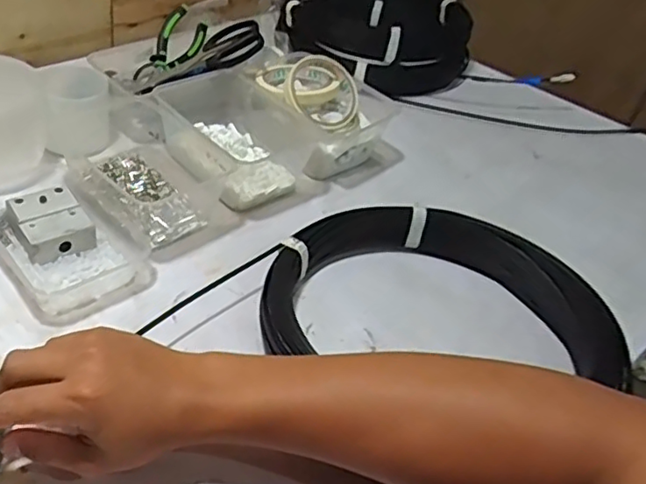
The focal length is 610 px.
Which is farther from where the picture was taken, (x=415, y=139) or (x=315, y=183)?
(x=415, y=139)

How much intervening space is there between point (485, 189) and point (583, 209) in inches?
4.21

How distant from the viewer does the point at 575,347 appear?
0.56 m

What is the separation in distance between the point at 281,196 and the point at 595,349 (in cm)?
32.2

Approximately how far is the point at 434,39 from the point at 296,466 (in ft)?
2.46

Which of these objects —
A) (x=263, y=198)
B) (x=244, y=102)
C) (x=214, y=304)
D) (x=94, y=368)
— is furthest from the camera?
(x=244, y=102)

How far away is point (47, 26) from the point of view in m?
0.89

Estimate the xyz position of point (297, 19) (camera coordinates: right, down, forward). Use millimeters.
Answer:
(-42, -315, 895)

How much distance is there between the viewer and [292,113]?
0.69 metres

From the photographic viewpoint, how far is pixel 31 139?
0.62m

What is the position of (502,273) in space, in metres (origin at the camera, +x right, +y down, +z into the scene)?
(0.161, 0.031, 0.615)

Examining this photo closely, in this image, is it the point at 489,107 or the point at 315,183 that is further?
the point at 489,107

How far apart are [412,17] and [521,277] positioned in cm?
57.4

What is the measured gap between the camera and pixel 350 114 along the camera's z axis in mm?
733

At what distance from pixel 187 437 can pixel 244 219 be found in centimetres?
30.6

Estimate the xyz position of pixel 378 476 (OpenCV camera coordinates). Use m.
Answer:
(0.032, 0.145, 0.382)

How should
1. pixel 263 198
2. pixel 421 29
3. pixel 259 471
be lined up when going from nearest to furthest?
1. pixel 259 471
2. pixel 263 198
3. pixel 421 29

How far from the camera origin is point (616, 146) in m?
0.89

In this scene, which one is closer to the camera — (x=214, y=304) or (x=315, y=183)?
(x=214, y=304)

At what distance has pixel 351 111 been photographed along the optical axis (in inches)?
28.92

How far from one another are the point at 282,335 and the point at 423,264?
20.0cm

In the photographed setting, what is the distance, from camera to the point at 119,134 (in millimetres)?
704

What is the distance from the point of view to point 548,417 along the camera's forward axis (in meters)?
0.36
